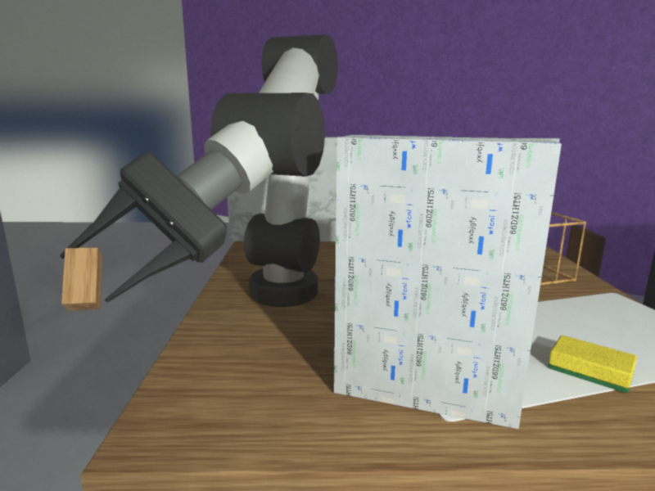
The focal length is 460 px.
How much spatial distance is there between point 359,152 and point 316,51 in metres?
0.354

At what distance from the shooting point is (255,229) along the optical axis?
76.8 cm

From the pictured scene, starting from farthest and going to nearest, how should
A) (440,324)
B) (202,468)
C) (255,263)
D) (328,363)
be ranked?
(255,263) → (328,363) → (440,324) → (202,468)

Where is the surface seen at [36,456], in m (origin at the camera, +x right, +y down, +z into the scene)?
(-1.089, 0.789, 1.707)

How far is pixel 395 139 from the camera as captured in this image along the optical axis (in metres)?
0.433

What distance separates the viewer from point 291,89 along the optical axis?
0.574 m

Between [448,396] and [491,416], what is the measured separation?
0.048 m

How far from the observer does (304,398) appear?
52.6 centimetres

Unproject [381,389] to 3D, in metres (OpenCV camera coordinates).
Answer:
(0.061, 0.161, 0.512)

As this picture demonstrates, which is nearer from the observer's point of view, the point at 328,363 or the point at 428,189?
the point at 428,189

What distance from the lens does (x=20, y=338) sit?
7.415 feet

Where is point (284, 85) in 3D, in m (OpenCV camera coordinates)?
(-0.054, -0.202, 0.575)

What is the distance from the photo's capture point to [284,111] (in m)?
0.482

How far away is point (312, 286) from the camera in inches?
30.91

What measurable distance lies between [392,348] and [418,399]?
0.066 meters

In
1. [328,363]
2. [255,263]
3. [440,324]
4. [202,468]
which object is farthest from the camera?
[255,263]

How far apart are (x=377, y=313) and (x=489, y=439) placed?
16.8cm

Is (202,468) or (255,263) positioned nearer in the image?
(202,468)

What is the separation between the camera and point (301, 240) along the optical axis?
0.747 m

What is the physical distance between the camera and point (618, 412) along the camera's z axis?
1.660 ft

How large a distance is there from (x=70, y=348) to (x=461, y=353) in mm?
2560

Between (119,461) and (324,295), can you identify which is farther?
(324,295)

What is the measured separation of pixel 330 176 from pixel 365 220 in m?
0.658
